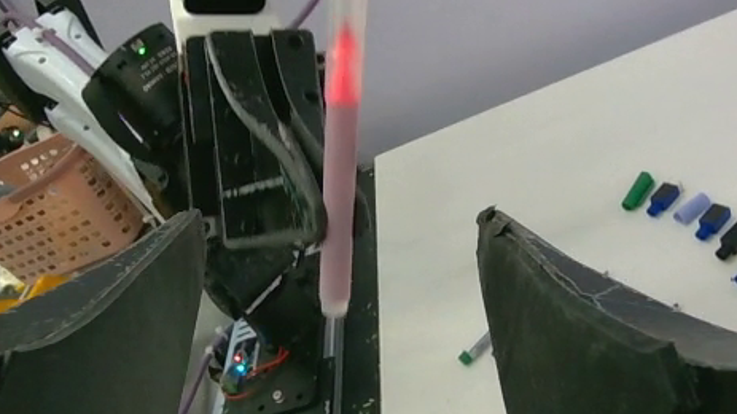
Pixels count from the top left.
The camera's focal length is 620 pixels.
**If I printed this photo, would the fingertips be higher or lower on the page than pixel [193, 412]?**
higher

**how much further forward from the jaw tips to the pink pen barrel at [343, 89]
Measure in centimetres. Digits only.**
5.8

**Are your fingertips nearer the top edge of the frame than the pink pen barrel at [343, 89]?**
no

